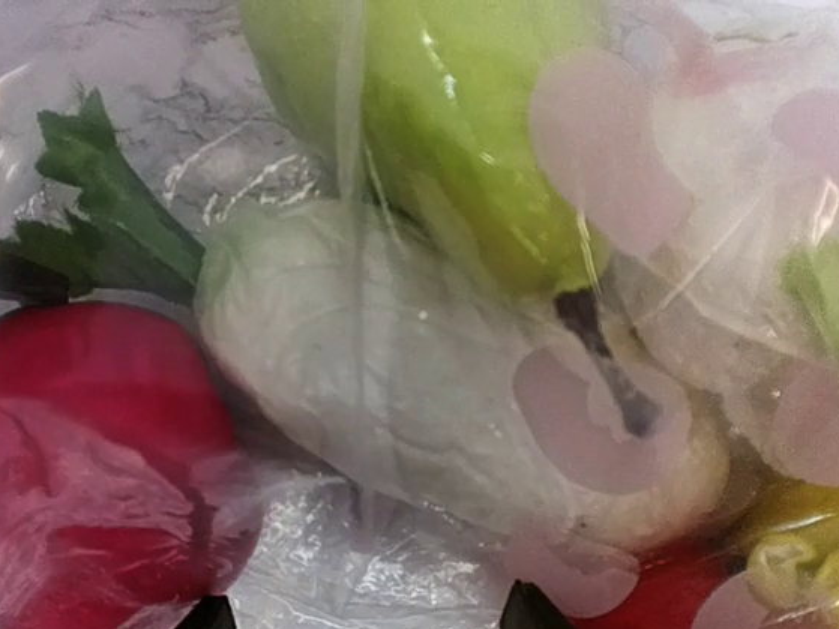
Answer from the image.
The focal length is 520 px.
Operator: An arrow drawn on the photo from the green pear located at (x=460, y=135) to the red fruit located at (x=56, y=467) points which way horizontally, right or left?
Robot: left
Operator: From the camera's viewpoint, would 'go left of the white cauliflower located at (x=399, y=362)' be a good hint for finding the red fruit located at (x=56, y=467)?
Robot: yes
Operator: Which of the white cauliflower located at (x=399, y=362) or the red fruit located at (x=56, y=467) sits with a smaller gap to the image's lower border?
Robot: the red fruit
